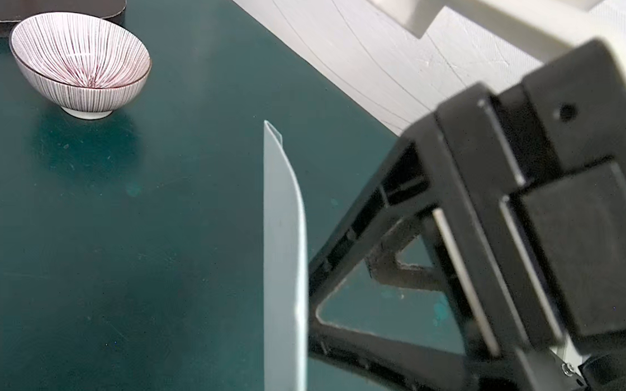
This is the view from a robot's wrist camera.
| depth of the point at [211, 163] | 15.2 inches. |
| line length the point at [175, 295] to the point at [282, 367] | 8.8 inches. |
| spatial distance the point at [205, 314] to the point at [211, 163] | 6.2 inches. |
